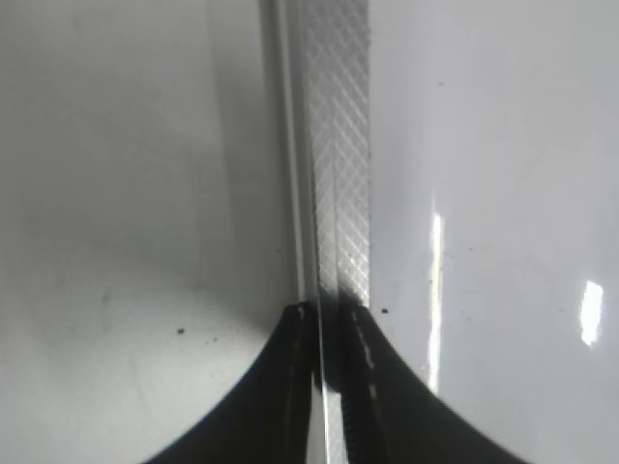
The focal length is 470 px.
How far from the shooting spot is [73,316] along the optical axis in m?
0.109

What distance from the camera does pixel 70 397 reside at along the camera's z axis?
0.114 meters

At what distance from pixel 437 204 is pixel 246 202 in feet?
0.181

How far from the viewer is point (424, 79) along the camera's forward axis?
12.1 centimetres

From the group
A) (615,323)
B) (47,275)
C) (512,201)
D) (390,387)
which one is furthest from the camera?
(615,323)

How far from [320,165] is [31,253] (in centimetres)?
6.5

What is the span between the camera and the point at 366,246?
4.74 inches

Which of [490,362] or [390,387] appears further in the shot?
[490,362]

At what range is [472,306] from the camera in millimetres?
151

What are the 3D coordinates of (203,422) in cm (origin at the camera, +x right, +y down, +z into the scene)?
(-1.6, 3.1, 7.3)

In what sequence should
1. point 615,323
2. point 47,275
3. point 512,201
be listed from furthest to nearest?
point 615,323 > point 512,201 > point 47,275

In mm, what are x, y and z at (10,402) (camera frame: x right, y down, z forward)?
(-69, 43, 110)

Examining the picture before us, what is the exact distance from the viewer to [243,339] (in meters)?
0.124

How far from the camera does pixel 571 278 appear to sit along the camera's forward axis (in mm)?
162

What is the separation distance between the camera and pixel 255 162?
0.112m

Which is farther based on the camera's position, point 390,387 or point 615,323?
point 615,323

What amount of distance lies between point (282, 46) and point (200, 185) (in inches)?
1.42

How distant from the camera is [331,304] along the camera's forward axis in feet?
0.395

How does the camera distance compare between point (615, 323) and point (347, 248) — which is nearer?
point (347, 248)

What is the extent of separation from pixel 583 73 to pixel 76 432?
167 millimetres

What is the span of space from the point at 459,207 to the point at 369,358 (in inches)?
2.45

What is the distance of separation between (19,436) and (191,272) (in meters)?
0.056

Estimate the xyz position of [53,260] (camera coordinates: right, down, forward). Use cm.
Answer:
(-5.5, 1.0, 10.4)
